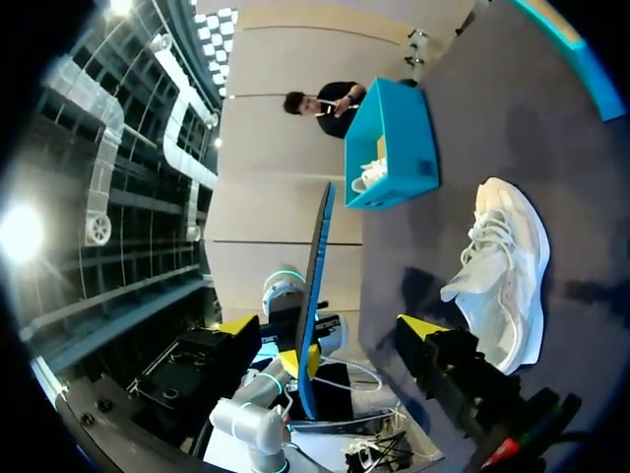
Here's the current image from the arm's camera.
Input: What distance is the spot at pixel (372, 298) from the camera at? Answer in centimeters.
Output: The spot at pixel (372, 298) is at a depth of 84.0 centimeters.
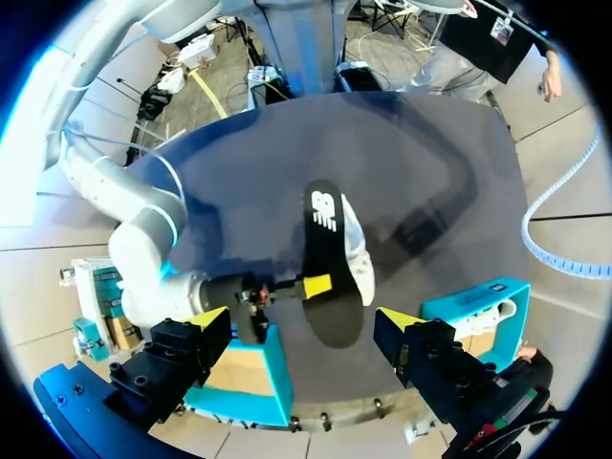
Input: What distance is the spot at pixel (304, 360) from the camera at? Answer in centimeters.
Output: The spot at pixel (304, 360) is at a depth of 51.2 centimeters.
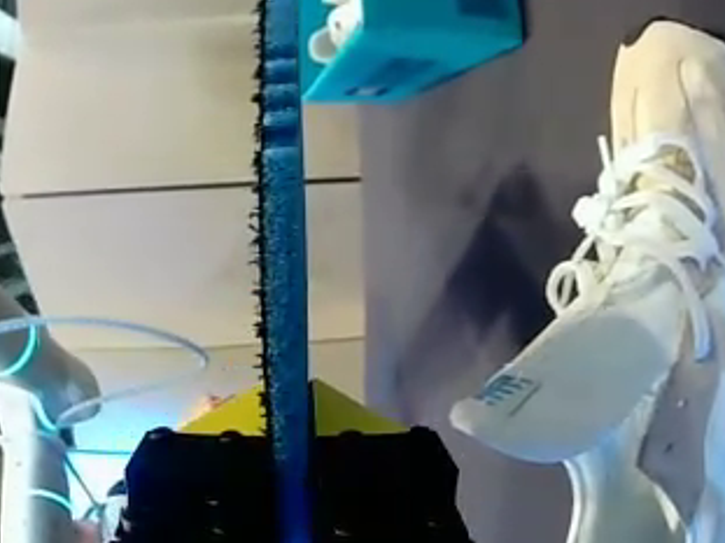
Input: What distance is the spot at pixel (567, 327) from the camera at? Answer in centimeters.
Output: The spot at pixel (567, 327) is at a depth of 16.7 centimeters.
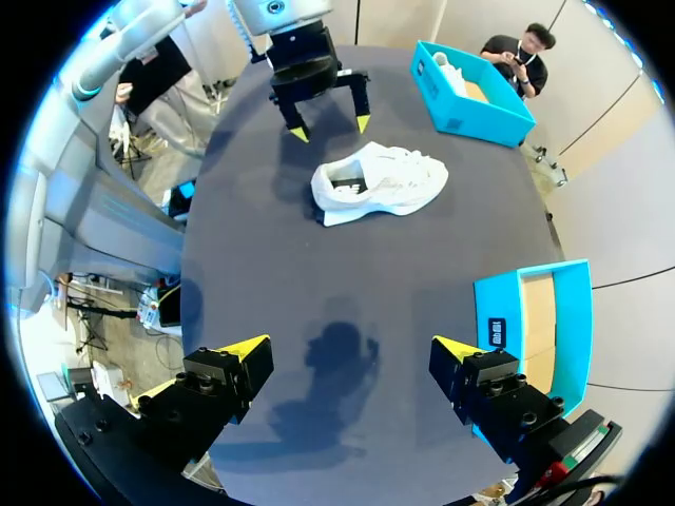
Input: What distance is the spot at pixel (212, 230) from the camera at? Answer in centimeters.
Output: The spot at pixel (212, 230) is at a depth of 42.1 centimeters.
